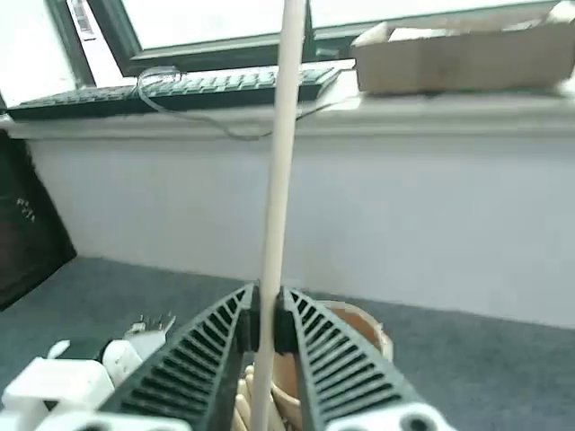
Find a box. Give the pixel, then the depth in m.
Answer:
(467,54), 0.370 m

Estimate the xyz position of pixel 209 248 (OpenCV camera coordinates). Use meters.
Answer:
(-0.131, 0.049, 0.612)

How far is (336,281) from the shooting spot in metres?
0.546

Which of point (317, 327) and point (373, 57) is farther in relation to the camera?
point (373, 57)

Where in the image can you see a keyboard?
(181, 85)

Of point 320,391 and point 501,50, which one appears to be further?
point 501,50

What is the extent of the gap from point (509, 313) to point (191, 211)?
431 millimetres

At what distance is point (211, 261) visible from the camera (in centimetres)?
62.7

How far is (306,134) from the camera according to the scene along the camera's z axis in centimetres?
44.6

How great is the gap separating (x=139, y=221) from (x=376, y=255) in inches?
15.03

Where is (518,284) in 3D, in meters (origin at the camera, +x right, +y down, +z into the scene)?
(0.243, 0.075, 0.446)

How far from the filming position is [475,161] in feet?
1.311

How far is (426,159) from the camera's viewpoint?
417 mm

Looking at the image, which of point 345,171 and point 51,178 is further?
point 51,178

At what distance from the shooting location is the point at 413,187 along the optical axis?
0.438 meters

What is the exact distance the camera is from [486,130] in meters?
0.379

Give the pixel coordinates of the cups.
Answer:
(357, 325)

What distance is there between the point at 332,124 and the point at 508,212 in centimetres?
20.0

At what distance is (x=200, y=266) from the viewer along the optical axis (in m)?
0.642

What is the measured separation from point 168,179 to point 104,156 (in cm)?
11.5
